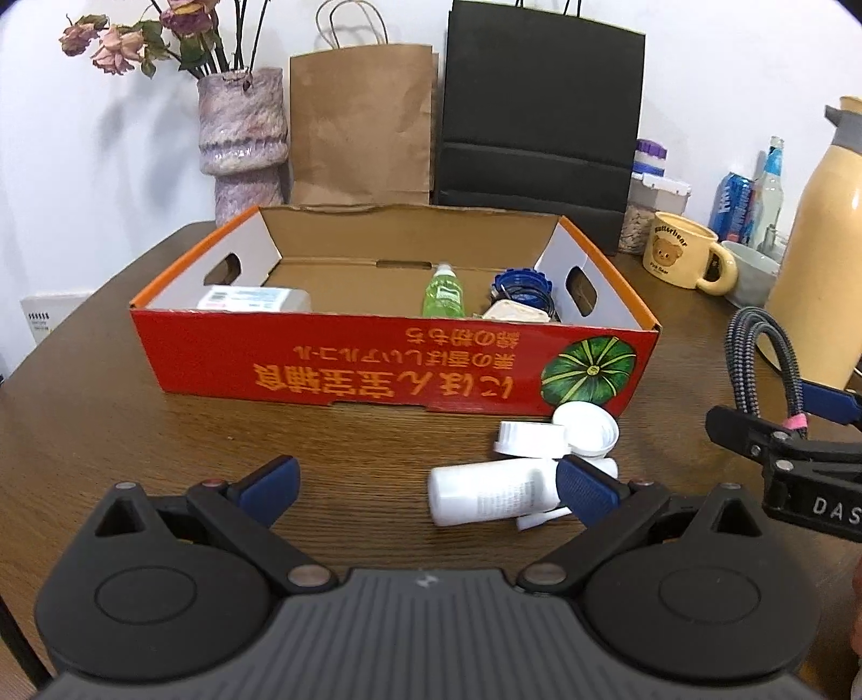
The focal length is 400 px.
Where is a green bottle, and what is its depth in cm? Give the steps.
Location: (443, 294)
Endpoints: (425, 290), (462, 291)
Apparent span = sqrt((462 - 425)^2 + (291 - 290)^2) = 37 px
Actual span ≈ 3.0 cm
Depth = focal length * actual span / apparent span = 400 * 3.0 / 37 = 32.4 cm
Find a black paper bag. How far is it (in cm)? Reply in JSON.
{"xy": [539, 124], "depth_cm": 41.9}
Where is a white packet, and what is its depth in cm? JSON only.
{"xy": [254, 299], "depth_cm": 21.9}
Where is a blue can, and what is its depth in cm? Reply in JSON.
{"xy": [730, 208], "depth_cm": 50.8}
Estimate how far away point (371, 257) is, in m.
0.417
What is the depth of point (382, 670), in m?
0.039
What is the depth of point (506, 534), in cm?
17.9
